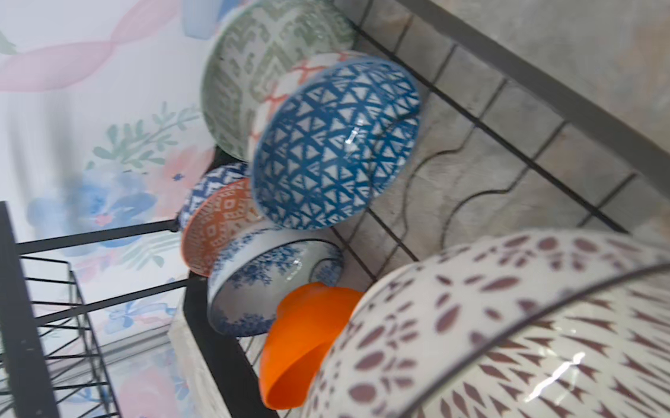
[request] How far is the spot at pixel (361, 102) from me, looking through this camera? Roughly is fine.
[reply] Roughly 11in.
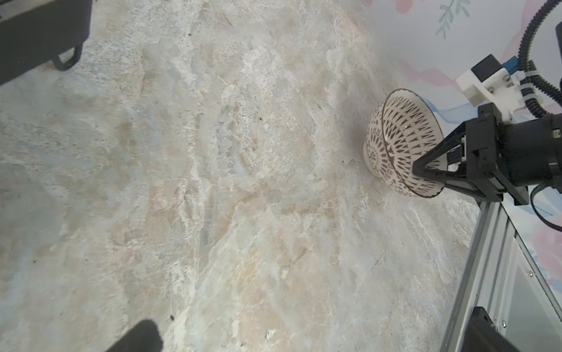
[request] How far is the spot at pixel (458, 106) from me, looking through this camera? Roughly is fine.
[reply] Roughly 19in.
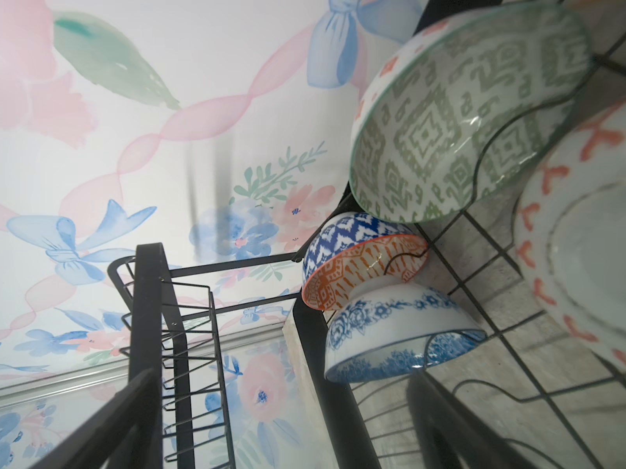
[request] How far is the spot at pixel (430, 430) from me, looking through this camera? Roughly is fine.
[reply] Roughly 4in.
